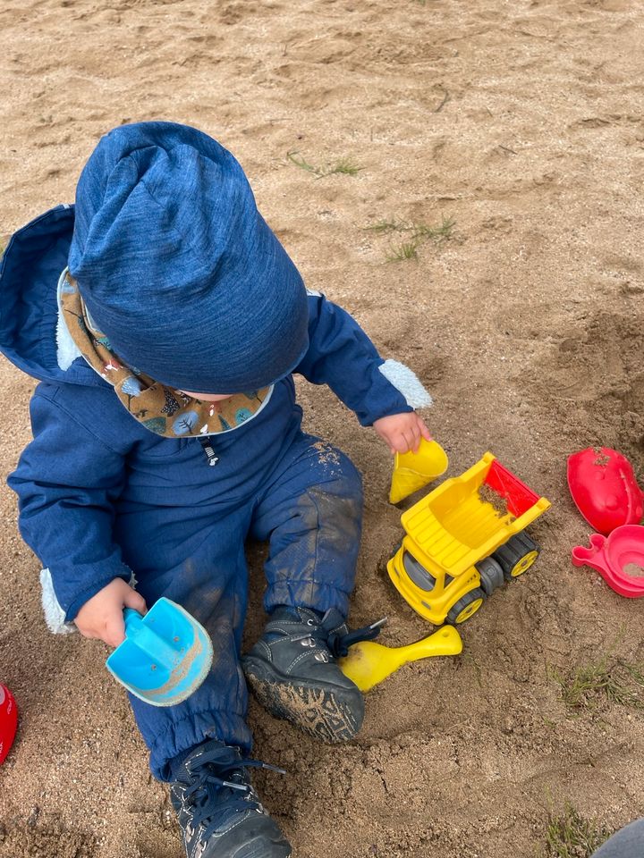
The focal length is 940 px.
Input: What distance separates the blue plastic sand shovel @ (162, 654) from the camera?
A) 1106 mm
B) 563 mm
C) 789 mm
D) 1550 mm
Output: C) 789 mm
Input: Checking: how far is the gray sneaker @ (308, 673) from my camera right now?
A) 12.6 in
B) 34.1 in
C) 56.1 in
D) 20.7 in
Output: B) 34.1 in
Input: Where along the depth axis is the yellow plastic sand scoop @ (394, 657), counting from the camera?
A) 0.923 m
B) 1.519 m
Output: A) 0.923 m
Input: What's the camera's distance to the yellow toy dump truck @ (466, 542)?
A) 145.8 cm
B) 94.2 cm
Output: B) 94.2 cm
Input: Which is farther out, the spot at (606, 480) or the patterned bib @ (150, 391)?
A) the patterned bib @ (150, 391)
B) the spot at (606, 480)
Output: B) the spot at (606, 480)
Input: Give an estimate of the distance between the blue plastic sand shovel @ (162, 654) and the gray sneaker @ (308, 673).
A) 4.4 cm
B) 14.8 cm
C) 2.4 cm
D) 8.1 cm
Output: B) 14.8 cm
